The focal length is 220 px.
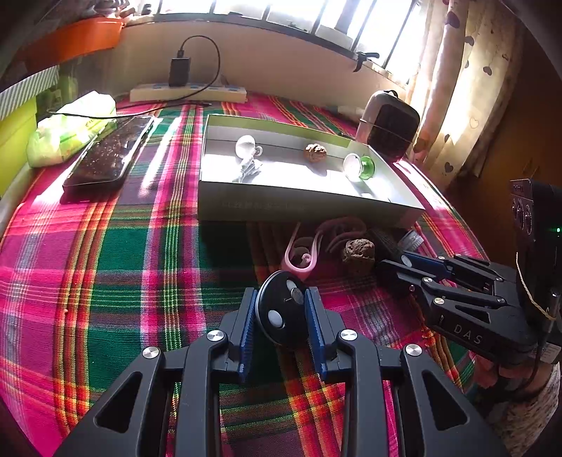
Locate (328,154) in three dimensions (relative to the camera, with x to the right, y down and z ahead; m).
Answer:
(0.070, -0.124, 0.296)

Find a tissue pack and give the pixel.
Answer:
(66, 133)

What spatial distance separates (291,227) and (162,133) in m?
0.21

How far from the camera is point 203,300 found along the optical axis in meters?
0.12

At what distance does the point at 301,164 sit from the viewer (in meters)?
0.26

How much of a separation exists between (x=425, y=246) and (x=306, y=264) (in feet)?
0.63

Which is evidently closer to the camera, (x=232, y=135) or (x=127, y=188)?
(x=127, y=188)

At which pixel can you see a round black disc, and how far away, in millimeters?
[281,318], 107 millimeters

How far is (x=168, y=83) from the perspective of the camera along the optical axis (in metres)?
0.34

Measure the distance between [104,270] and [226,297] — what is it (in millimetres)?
87

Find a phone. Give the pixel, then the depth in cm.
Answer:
(108, 154), 16.2 cm

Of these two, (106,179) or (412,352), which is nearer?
(412,352)

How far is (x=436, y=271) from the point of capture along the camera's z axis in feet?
0.50

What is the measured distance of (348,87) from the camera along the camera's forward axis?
1.728 feet

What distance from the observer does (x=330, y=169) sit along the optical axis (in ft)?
0.89

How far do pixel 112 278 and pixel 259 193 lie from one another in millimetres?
117

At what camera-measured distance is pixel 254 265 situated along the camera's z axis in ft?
0.48

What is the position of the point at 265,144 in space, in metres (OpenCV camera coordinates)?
(-0.020, -0.124, 0.266)

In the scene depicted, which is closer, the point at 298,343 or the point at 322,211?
the point at 298,343

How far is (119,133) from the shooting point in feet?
0.63
